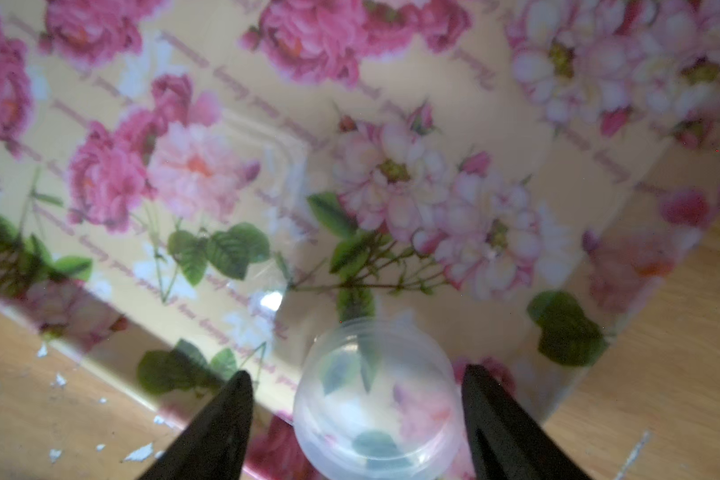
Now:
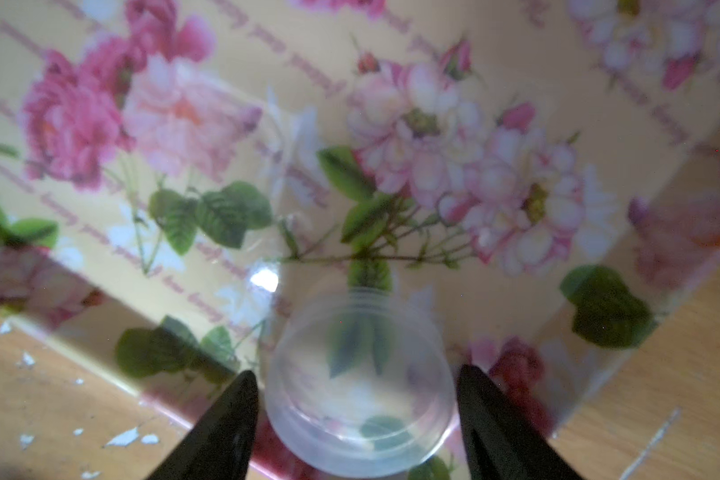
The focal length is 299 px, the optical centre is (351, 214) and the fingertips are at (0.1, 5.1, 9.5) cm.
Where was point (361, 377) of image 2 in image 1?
[352, 395]
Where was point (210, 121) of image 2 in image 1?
[218, 173]
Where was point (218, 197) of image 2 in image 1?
[225, 236]
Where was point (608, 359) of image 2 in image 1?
[569, 377]
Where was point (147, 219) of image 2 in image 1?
[166, 255]
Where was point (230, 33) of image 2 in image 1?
[234, 104]
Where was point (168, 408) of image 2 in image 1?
[181, 422]
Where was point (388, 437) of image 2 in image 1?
[376, 450]
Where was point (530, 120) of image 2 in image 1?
[487, 166]
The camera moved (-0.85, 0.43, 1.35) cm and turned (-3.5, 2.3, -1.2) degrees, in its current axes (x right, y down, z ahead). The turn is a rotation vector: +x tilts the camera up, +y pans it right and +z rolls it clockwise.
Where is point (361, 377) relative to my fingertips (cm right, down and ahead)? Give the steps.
Same point in image 1: (352, 395)
Lens distortion: small
With the camera's turn undone = (352, 395) rotated by (3.5, -2.3, 1.2) degrees = (337, 371)
Disparity in x = 337 - 361 = -24 px
Pixels from centre = 337 - 351 = -14 px
Depth = (focal length × move right - pixels from centre × move ahead) / disparity = (299 × (-0.85) - (-14) × 1.35) / (-24) = (-254.15 - (-18.9)) / (-24) = -235.25 / (-24) = 9.8 cm
Right of the camera ≈ 0.3 cm
Down from the camera ≈ 5.0 cm
From the fingertips = (right, down, depth) - fingertips = (0.3, 5.0, 9.8) - (0.1, 5.1, 9.5) = (0.2, -0.1, 0.3) cm
Would the fingertips close on that exact spot? yes
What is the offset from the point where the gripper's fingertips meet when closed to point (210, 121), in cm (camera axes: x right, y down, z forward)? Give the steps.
Same point in image 1: (218, 173)
Lens distortion: small, but non-square pixels can throw off triangulation
Depth ≈ 8.2 cm
Right of the camera = (x - centre x) × depth / focal length = (210 - 351) × 8.2 / 299 = -3.9 cm
Down from the camera = (y - centre y) × depth / focal length = (121 - 214) × 8.2 / 299 = -2.6 cm
From the fingertips = (right, down, depth) - fingertips = (-3.9, -2.6, 8.2) - (0.1, 5.1, 9.5) = (-4.0, -7.7, -1.3) cm
Would the fingertips close on that exact spot? no
